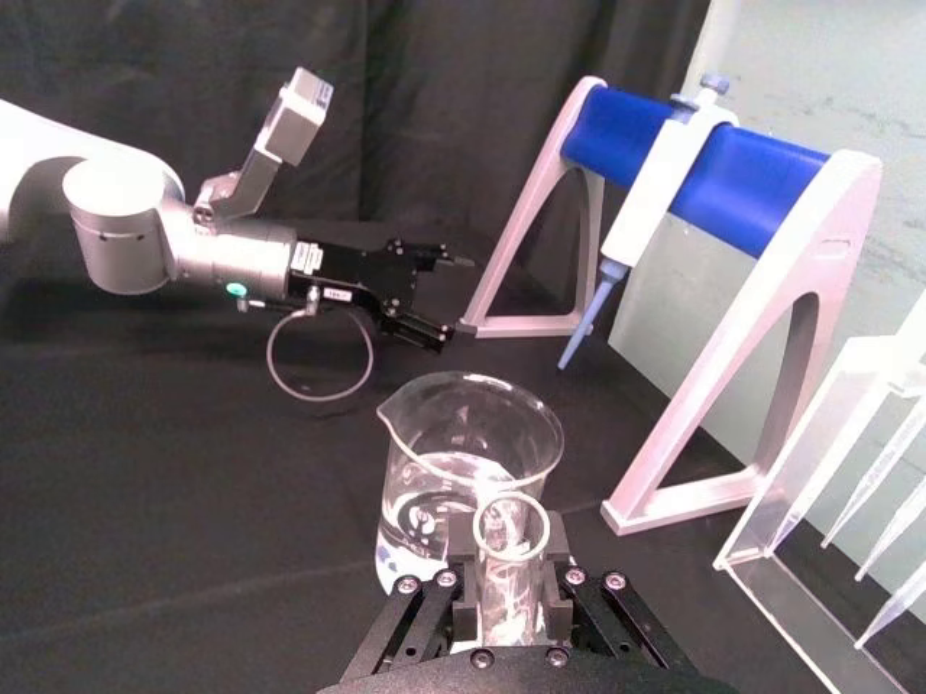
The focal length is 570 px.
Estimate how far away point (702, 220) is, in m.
0.393
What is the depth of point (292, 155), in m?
0.347
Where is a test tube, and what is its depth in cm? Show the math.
Position in the image: (512, 521)
Edge pixels: (479, 568), (541, 568)
Size in pixels = 541 - 479 = 62 px
True size ~ 1.6 cm
Depth = focal length * true size / size in pixels = 570 * 1.6 / 62 = 14.7 cm
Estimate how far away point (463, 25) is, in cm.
78.2
